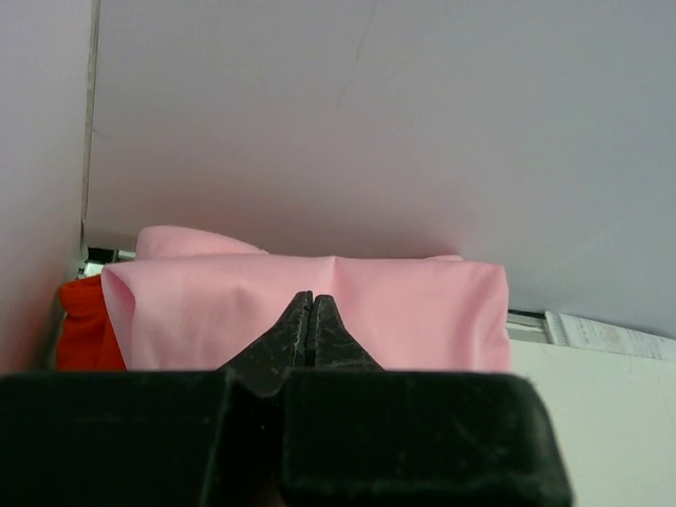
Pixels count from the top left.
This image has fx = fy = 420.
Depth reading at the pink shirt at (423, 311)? Approx. 26.3 cm.
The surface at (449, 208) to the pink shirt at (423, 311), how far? Approx. 7.3 cm.
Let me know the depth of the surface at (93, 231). Approx. 25.3 cm.
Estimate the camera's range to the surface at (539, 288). Approx. 41.5 cm.
